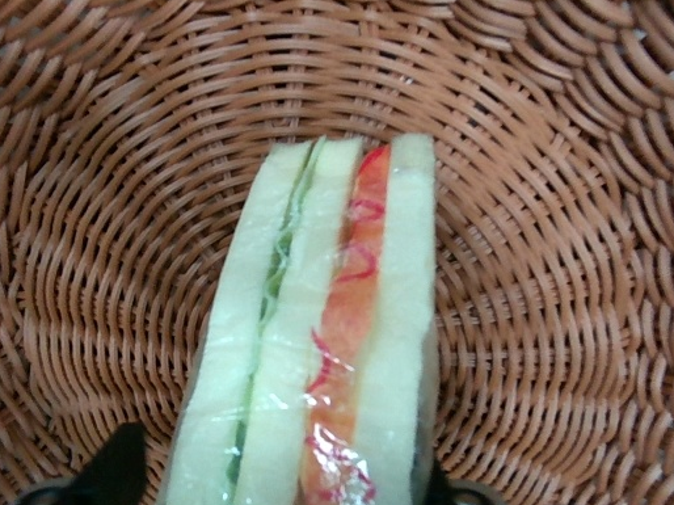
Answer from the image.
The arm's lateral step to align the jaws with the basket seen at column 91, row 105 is 5.9 cm left.
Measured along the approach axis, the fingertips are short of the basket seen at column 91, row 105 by 1.9 cm.
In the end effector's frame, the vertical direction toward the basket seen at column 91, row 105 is up.
